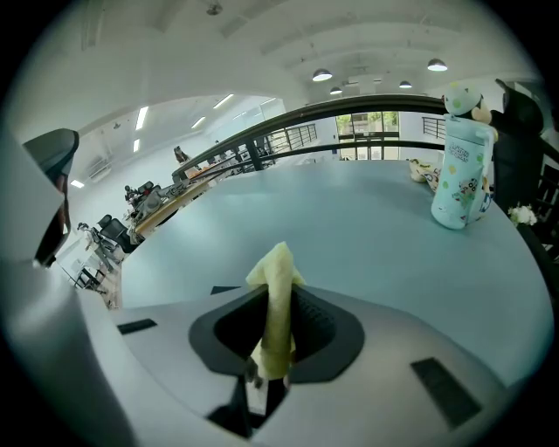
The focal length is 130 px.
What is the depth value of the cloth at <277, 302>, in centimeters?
7.7 cm.

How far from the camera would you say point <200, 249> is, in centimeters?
26.3 cm.

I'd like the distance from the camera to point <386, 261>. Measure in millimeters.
134 mm.

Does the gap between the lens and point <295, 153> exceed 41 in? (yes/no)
No.

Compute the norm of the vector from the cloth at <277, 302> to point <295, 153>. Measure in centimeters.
86.0 cm.

